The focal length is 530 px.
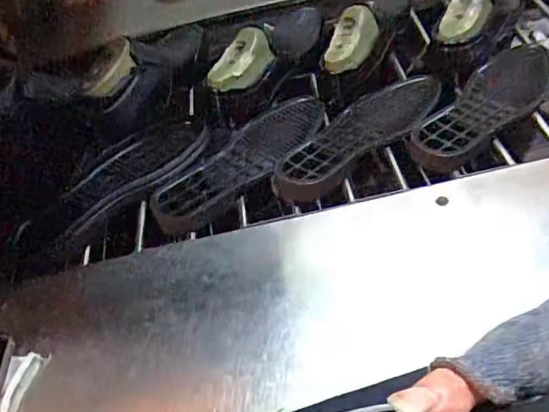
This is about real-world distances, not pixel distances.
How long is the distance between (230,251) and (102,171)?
26.2 cm

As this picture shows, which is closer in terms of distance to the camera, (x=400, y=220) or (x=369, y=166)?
(x=400, y=220)

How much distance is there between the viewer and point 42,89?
2.246ft

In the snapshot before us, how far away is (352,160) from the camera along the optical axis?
65.9 cm

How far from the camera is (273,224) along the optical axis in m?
0.576

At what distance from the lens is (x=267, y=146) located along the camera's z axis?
0.698 metres

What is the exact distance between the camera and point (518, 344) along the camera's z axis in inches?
10.19

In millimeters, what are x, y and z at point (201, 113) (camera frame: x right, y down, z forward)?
(-100, -126, 729)

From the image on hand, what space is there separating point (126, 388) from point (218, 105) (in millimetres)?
378

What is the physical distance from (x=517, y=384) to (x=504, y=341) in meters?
0.021

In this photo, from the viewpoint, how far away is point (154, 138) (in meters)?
0.724

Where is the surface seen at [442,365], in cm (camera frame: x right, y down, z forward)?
(7.9, 7.5, 24.9)

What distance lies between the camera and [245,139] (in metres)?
0.716

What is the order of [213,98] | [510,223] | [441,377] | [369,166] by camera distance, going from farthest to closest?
1. [213,98]
2. [369,166]
3. [510,223]
4. [441,377]

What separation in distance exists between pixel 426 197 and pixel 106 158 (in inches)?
16.59

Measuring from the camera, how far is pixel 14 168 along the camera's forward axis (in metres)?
0.682

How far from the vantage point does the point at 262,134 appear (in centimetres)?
71.7

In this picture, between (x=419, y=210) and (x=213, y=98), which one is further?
(x=213, y=98)

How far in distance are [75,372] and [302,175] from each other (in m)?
0.327

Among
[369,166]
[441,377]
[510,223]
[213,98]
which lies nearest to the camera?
[441,377]

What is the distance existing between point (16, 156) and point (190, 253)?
0.293 meters

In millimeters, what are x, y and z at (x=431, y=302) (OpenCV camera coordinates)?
(151, 93, 511)

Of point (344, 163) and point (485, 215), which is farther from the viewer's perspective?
point (344, 163)
